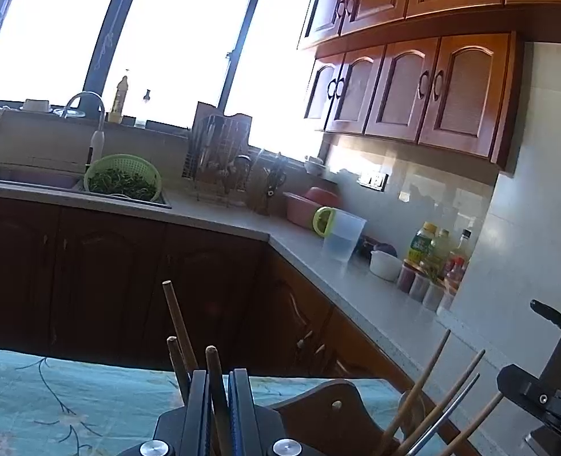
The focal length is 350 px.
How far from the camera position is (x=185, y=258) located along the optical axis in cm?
122.1

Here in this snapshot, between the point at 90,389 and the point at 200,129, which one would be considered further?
the point at 200,129

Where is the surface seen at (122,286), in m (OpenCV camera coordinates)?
(-0.553, 0.195, 1.147)

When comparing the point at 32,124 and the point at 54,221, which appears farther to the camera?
the point at 32,124

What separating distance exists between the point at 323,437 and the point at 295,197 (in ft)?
5.323

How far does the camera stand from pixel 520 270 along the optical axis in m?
0.783

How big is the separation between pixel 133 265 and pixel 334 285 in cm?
68.7

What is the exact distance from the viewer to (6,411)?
0.245 meters

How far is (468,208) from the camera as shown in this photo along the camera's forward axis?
3.717ft

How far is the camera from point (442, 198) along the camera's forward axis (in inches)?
49.51

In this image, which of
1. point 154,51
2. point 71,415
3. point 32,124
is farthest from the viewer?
point 154,51

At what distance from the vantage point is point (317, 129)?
1.862 m

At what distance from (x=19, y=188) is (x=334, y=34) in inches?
61.47

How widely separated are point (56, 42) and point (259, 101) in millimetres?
1209

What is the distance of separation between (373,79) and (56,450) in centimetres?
160.7

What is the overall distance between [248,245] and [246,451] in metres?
1.234

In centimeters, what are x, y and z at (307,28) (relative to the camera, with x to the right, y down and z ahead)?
(21.7, -125.4, 197.7)

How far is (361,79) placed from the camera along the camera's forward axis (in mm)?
1544

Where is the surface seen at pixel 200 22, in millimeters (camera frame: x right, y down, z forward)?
(-392, -1206, 1774)

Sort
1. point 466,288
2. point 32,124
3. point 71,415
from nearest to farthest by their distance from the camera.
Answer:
point 71,415
point 466,288
point 32,124

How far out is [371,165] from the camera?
5.536 feet

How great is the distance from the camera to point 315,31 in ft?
6.118

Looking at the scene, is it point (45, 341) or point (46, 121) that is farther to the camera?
point (46, 121)
